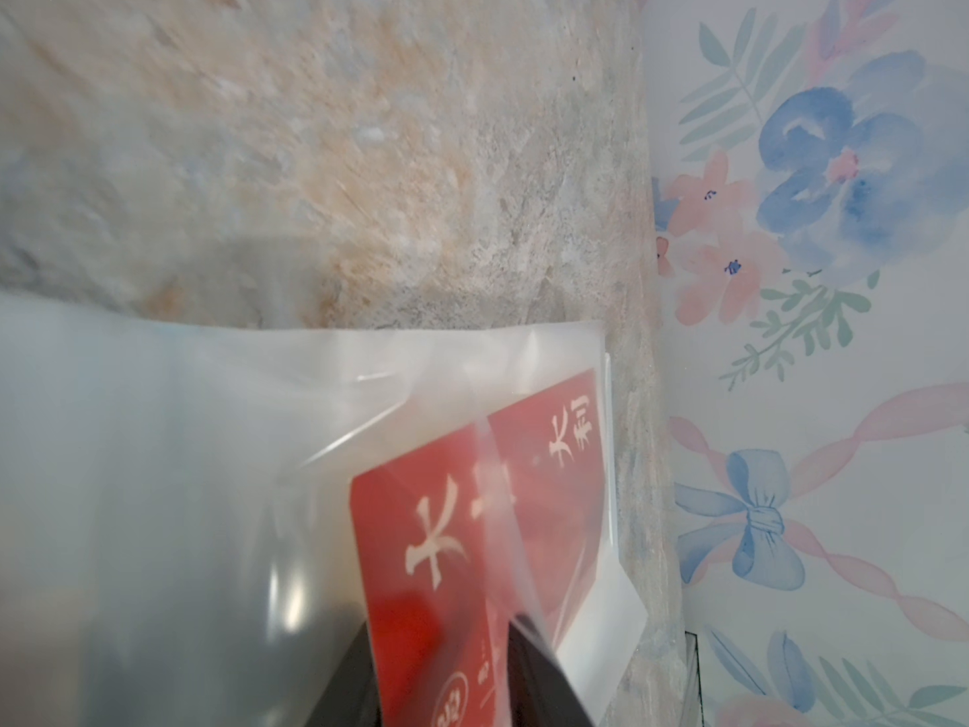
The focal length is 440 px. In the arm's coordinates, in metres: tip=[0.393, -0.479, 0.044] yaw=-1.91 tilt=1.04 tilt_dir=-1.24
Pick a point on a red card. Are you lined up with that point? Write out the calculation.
Red card: at (439, 643)
Where the gripper would land if lowered straight down: (431, 624)
Offset right in the image ≈ 0.002 m
Offset up in the image ≈ -0.005 m
Image right, in the arm's axes = (cos(yaw), sin(yaw)) = (cos(-1.91), sin(-1.91)) = (-0.333, -0.943)
Image up, in the arm's axes = (-sin(yaw), cos(yaw)) = (0.943, -0.333)
Move = offset right × image right + offset up × image up = 0.002 × (-0.333, -0.943) + (-0.005) × (0.943, -0.333) = (-0.005, 0.000) m
Goal = tip + move = (0.393, -0.479) + (-0.005, 0.000) = (0.388, -0.479) m
Length of the move = √((-0.005)² + 0.000²) = 0.005 m
Lined up (within 0.02 m)? 0.005 < 0.02, so yes
